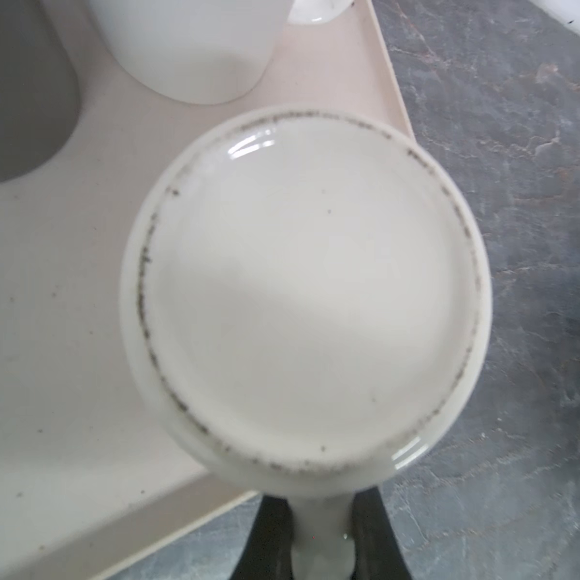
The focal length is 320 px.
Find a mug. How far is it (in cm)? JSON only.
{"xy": [305, 274], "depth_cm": 6.6}
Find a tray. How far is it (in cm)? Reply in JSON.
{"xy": [19, 470], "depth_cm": 11.5}
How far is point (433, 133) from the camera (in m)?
0.215
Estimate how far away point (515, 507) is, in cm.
19.6
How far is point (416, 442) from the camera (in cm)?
6.1
